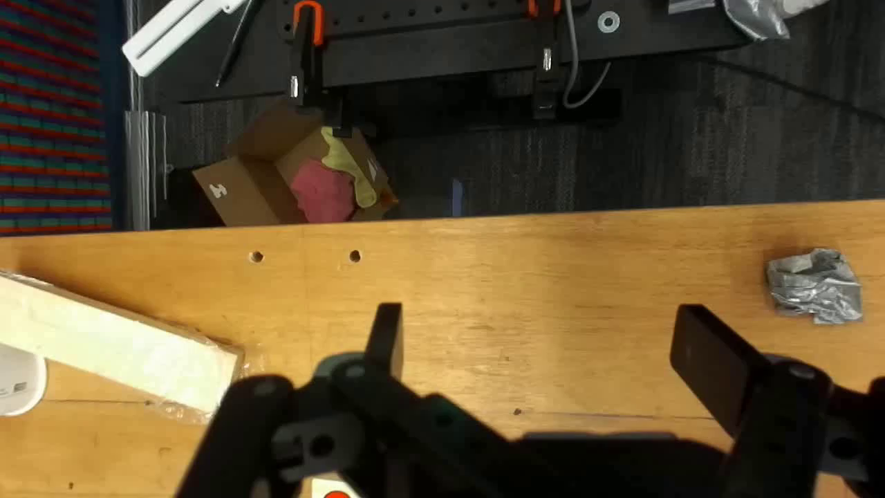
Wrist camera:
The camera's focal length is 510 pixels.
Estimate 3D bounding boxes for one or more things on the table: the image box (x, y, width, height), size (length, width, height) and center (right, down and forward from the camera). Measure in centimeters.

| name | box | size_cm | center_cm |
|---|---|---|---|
| crumpled silver tape | [766, 248, 97, 76] | [4.9, 4.2, 3.0] | [22.4, 2.5, 31.0] |

